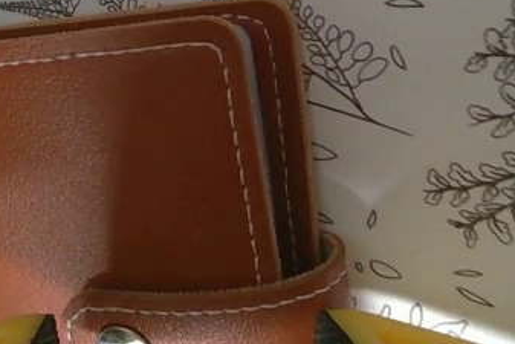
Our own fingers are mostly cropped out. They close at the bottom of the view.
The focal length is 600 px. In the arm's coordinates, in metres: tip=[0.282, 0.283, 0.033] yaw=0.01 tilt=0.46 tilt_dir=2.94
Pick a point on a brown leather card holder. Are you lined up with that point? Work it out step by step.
Brown leather card holder: at (113, 173)
Spot straight below the gripper: (189, 338)
Error right in the picture: about -0.014 m
Error up in the picture: about 0.025 m
Picture right, in the arm's axes = (cos(yaw), sin(yaw)) = (cos(0.01), sin(0.01)) = (1.000, 0.010)
Picture up, in the arm's axes = (-sin(yaw), cos(yaw)) = (-0.010, 1.000)
Move = error right * picture right + error up * picture up = -0.014 * (1.000, 0.010) + 0.025 * (-0.010, 1.000) = (-0.014, 0.025) m
Target = tip + move = (0.282, 0.283) + (-0.014, 0.025) = (0.268, 0.308) m
Distance to move = sqrt((-0.014)^2 + 0.025^2) = 0.029 m
Lined up (within 0.02 m)? 0.029 >= 0.02, so no
